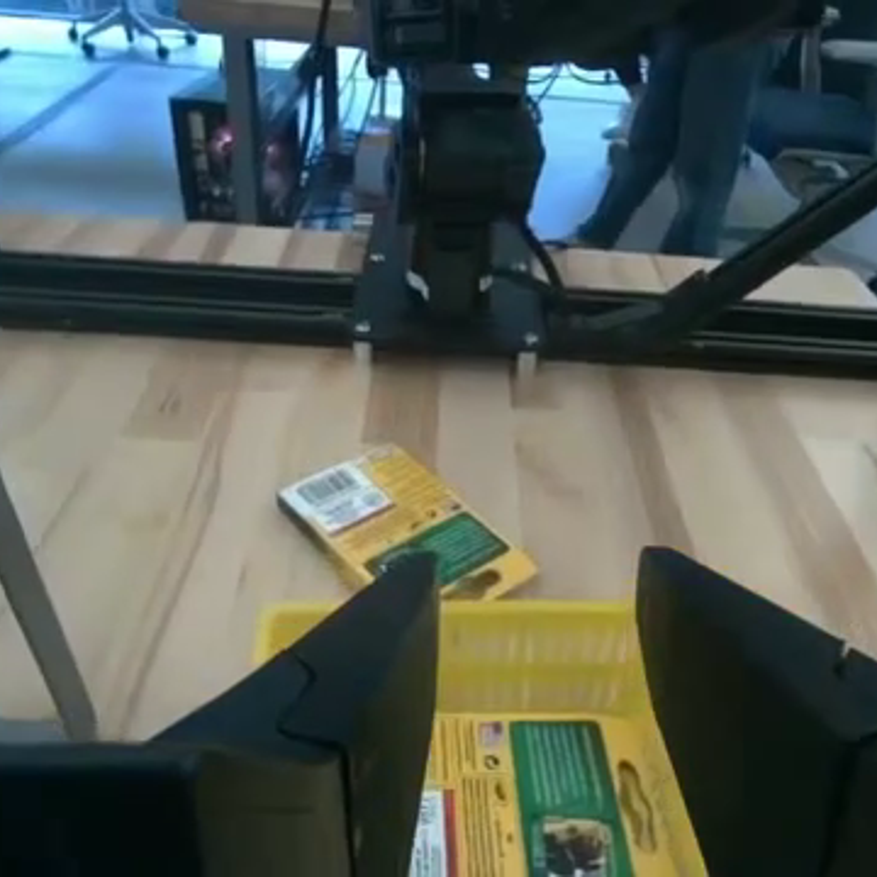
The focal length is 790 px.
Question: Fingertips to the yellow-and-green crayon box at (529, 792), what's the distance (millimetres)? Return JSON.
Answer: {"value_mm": 182}

